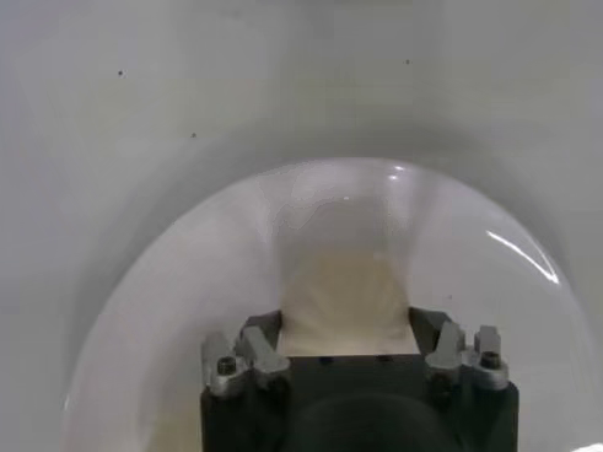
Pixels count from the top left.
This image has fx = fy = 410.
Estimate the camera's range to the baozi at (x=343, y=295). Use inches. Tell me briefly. I'd say 9.3 in.
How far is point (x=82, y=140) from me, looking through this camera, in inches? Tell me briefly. It's roughly 10.1 in from the lens.
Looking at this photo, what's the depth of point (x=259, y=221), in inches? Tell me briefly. Estimated at 9.4 in.
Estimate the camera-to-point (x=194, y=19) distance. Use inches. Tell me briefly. Its depth is about 10.5 in.
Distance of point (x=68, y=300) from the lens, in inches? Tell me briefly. 9.7 in.
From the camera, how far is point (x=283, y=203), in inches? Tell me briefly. I'd say 9.4 in.
